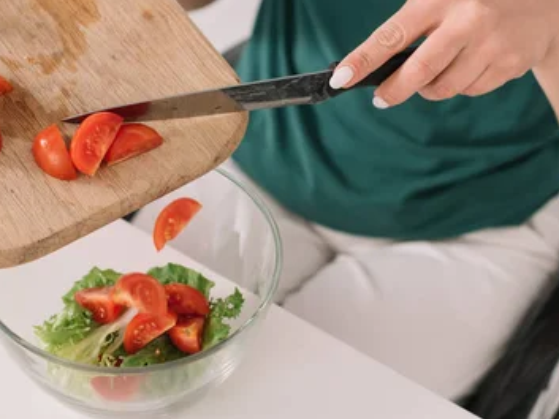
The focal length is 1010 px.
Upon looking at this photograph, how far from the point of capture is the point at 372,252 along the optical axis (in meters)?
1.43

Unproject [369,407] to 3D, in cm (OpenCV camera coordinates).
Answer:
(9, 19, 96)

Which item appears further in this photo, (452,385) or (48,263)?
(452,385)

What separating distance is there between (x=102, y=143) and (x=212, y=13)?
6.58 feet

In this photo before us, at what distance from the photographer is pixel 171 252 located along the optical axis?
1066mm

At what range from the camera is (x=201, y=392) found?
36.5 inches

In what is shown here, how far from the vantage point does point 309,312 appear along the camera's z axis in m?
1.33

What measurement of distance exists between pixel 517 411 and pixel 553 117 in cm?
46

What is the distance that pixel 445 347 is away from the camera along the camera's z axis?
133cm

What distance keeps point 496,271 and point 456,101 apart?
240 millimetres

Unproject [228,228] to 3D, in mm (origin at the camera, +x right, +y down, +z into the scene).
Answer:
(-54, 20, 1073)

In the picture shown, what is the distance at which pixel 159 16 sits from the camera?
41.3 inches

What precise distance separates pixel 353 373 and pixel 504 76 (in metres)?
0.33

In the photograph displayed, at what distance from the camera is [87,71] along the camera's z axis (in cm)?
100

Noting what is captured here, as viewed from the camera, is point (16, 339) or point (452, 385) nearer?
point (16, 339)

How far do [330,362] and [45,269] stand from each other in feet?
0.98

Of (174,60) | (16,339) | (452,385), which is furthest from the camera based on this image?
(452,385)

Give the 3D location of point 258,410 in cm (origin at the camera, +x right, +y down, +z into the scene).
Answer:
(-2, 19, 95)

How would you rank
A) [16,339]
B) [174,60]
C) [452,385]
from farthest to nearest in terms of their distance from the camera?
[452,385], [174,60], [16,339]

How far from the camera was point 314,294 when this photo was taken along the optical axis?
1.35m

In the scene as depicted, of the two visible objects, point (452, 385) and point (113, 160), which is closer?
point (113, 160)

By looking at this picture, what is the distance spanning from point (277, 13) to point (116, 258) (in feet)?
1.85

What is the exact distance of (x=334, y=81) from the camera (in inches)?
35.3
